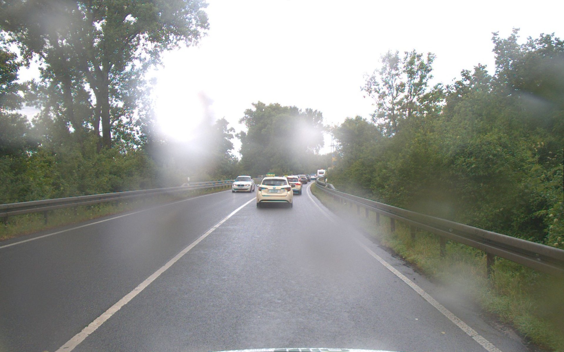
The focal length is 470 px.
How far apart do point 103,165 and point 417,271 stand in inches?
733

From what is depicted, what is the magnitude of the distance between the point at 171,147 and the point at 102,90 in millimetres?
8352

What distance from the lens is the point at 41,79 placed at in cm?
4133

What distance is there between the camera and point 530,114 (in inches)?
532

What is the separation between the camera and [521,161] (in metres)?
10.3

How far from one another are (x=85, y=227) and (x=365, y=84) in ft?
90.2

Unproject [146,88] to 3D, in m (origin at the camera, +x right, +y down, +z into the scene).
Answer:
(-13.81, -7.97, 46.76)

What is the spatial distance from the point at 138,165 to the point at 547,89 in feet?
80.2

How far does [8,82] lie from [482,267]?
17.6m

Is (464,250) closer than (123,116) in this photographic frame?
Yes

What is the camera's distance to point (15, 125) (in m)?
17.8

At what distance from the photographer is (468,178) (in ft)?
33.7

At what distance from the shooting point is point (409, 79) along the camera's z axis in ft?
114

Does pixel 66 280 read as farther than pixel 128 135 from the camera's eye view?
No

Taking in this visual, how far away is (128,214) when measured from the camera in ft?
59.3

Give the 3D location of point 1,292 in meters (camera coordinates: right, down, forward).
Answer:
(-3.65, 1.46, 6.06)

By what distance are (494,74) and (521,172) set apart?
9206 mm

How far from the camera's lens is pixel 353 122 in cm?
5659

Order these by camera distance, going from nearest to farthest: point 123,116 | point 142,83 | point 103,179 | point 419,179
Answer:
1. point 419,179
2. point 103,179
3. point 123,116
4. point 142,83

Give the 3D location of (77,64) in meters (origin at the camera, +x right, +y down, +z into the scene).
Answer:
(-18.09, -8.98, 41.13)

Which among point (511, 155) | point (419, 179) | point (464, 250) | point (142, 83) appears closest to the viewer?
point (464, 250)

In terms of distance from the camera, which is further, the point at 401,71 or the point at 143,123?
the point at 143,123

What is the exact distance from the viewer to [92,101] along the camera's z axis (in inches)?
1879
